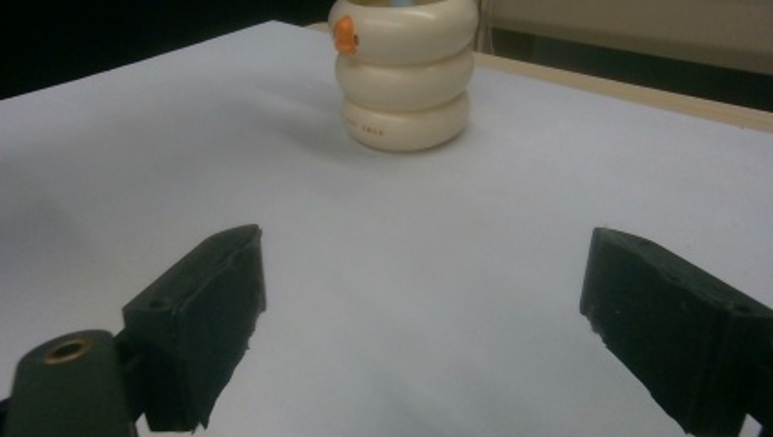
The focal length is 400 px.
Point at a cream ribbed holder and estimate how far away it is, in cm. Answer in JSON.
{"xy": [403, 62], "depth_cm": 25.6}
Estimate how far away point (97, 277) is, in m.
0.219
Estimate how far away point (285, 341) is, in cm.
18.5
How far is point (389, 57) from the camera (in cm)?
25.4
